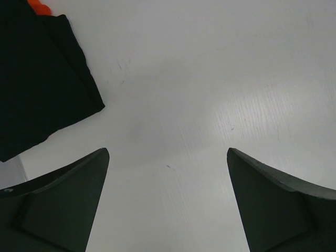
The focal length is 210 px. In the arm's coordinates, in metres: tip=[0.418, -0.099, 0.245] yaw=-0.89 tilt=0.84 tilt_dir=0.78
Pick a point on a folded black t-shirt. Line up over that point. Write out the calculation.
Folded black t-shirt: pixel (42, 84)
Spot straight below the gripper: (183, 131)
Error right in the picture ≈ -0.233 m
Error up in the picture ≈ 0.084 m
Picture right, in the arm's axes = (cos(yaw), sin(yaw)) = (cos(-0.89), sin(-0.89)) = (0.629, -0.777)
Picture up, in the arm's axes = (-sin(yaw), cos(yaw)) = (0.777, 0.629)
Move = error right × picture right + error up × picture up = -0.233 × (0.629, -0.777) + 0.084 × (0.777, 0.629) = (-0.081, 0.234) m
New position = tip + move = (0.418, -0.099) + (-0.081, 0.234) = (0.337, 0.135) m
Length of the move = √((-0.081)² + 0.234²) = 0.248 m
Lined up before moving (within 0.02 m)? 0.248 ≥ 0.02, so no
